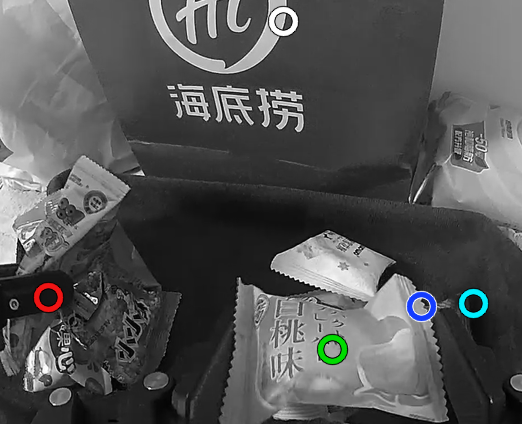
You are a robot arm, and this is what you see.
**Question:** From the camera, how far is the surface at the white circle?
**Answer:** Approximately 0.15 m.

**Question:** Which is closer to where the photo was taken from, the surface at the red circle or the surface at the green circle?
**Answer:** The surface at the green circle.

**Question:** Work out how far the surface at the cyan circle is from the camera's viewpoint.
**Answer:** Approximately 0.16 m.

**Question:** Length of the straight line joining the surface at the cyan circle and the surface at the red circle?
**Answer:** Approximately 0.22 m.

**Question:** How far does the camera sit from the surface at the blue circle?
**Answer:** Approximately 0.09 m.

